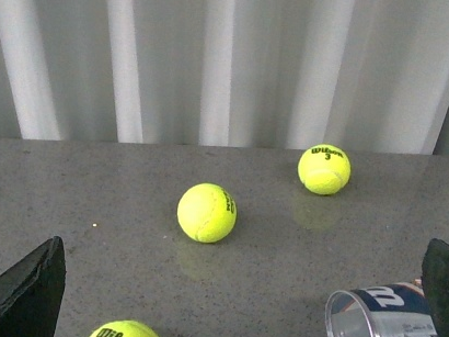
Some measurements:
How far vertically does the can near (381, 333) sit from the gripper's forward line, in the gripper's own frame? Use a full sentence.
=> In the gripper's frame, the can near (381, 333) sits relative to its pointing line, up or down, at 0.195m down.
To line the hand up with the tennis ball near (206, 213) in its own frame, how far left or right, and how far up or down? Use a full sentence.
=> In the tool frame, pointing the fingers straight at the tennis ball near (206, 213) calls for a shift of 0.001m left and 0.214m down.
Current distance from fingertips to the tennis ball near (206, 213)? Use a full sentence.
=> The gap between the jaw tips and the tennis ball near (206, 213) is about 0.375m.
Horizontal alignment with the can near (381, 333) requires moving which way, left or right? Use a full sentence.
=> The side of the gripper that the can near (381, 333) is on is the right.
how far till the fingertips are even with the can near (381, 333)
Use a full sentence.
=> The can near (381, 333) lies ahead of the gripper tips, along the gripper axis, by 0.135m.
